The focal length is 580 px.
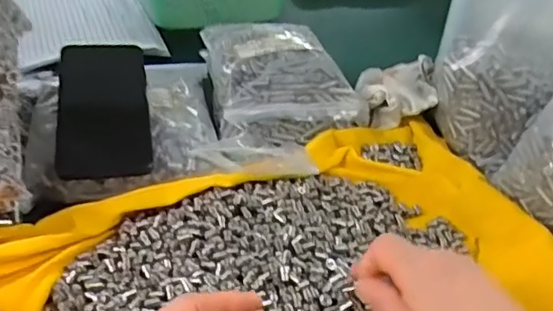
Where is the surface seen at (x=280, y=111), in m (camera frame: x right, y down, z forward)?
(0.004, -0.042, 0.558)

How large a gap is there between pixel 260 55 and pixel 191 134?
128 millimetres

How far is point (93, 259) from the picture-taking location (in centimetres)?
44.1

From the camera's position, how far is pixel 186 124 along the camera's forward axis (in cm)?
54.1

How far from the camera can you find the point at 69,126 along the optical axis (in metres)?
0.499

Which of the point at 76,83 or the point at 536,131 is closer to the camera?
the point at 536,131

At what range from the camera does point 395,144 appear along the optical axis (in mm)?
576

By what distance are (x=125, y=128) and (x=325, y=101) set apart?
19.5 centimetres

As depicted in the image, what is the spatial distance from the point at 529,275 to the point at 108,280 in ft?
1.039

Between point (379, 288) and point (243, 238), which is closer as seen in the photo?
point (379, 288)

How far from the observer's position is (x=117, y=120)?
51.3 centimetres

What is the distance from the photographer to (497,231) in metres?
0.478

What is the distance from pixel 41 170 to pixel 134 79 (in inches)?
5.01

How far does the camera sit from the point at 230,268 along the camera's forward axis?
16.50 inches

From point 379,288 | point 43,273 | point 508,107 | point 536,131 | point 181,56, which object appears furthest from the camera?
point 181,56

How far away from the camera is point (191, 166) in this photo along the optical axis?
50.9 cm

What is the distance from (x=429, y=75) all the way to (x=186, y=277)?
34.0 cm

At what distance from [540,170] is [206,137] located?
285 mm

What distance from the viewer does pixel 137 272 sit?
1.395 ft

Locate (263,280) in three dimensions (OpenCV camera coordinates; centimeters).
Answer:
(-1.0, 8.8, 41.3)

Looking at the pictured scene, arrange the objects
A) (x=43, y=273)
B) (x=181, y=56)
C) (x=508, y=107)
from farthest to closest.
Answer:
(x=181, y=56) → (x=508, y=107) → (x=43, y=273)

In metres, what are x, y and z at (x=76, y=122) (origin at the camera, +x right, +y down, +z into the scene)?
(-0.172, -0.029, 0.504)

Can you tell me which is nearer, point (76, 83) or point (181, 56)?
point (76, 83)
